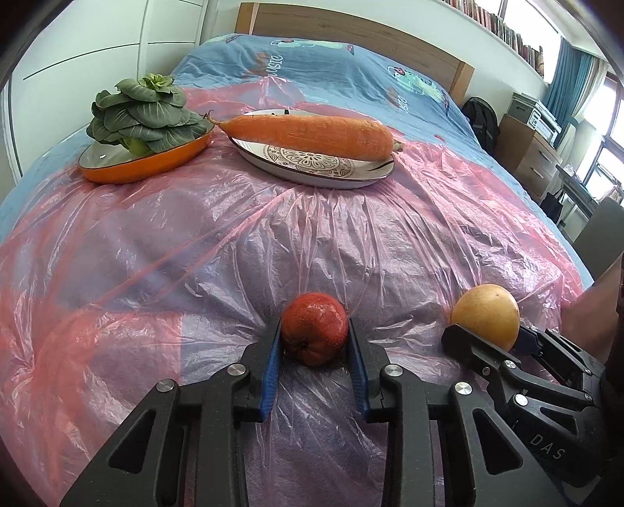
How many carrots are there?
There is one carrot.
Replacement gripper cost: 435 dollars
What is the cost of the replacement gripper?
The replacement gripper costs 435 dollars.
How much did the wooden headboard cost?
The photo doesn't show what the headboard cost, so I can't tell.
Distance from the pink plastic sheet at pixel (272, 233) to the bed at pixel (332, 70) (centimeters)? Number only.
89.0
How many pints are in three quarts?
There are six pints in three quarts.
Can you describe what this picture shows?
Robot grippers are holding small round items above a bed covered with a thin pink plastic sheet, where a leafy green vegetable and a large carrot sit on dishes.
